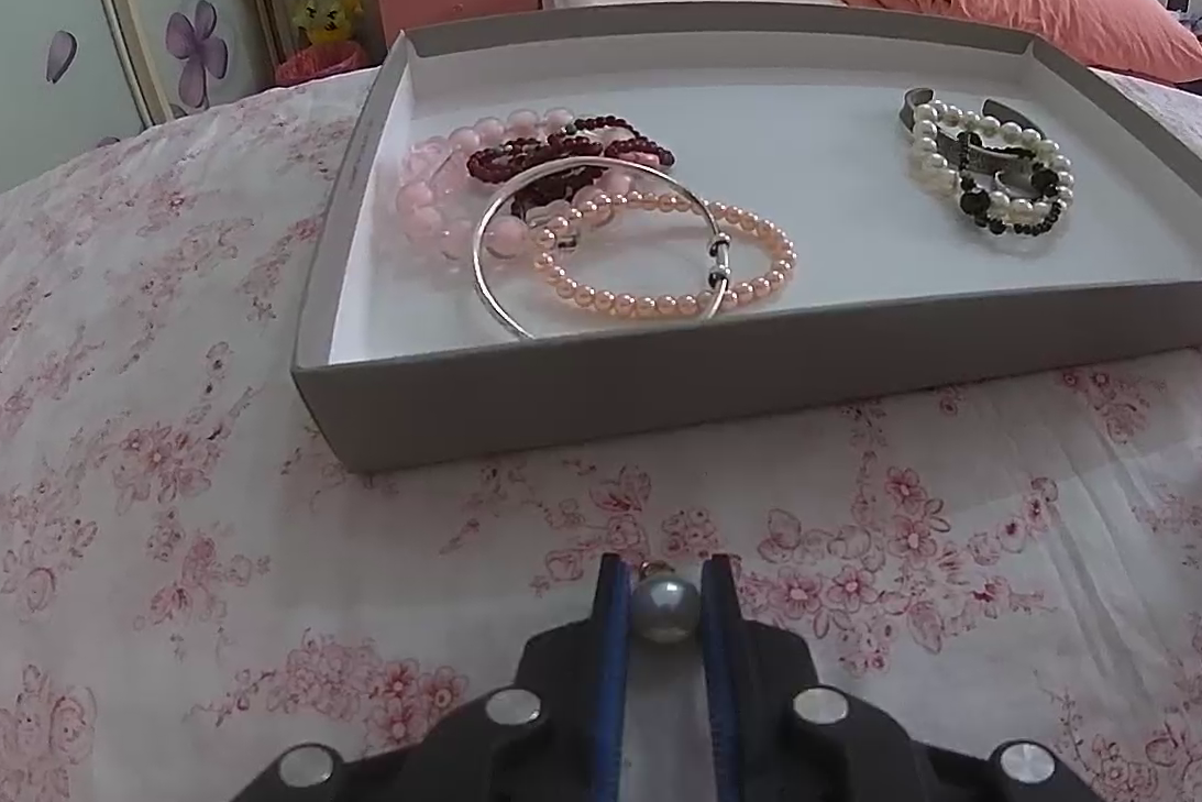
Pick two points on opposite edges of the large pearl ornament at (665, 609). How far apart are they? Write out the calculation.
True span: about 1.6 cm
Edges: (665, 563), (665, 645)
Span in the image = 645 - 563 = 82 px
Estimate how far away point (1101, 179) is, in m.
0.247
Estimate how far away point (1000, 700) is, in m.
0.114
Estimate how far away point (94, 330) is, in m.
0.175
